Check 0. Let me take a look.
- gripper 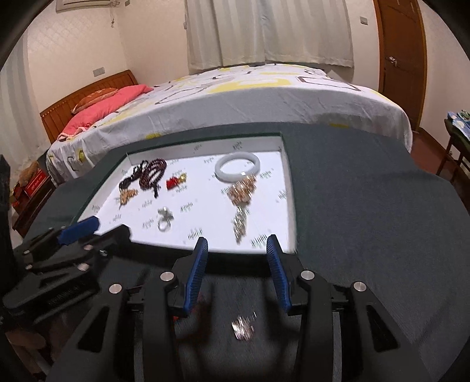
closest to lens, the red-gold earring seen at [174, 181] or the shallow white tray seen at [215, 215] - The shallow white tray
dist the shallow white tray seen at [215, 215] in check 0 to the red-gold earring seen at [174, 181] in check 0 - 9.7 centimeters
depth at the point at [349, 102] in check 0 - 35.8 centimeters
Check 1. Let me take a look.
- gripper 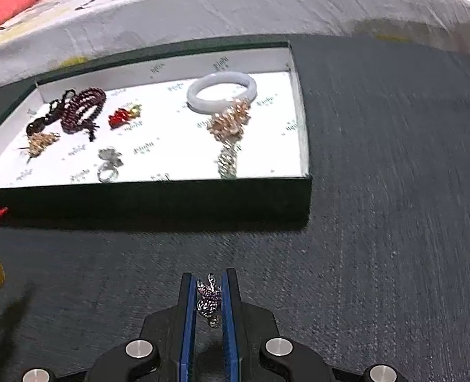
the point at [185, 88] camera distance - 34.3 centimeters
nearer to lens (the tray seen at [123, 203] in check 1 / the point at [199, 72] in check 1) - The tray seen at [123, 203] in check 1
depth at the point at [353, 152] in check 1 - 24.1 centimeters
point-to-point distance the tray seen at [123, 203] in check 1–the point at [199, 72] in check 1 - 20.4 centimeters
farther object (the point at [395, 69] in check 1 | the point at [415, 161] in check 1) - The point at [395, 69] in check 1
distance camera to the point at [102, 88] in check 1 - 37.0 centimeters
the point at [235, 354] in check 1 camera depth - 7.6 centimeters
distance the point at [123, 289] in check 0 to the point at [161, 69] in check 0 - 226.9 centimeters
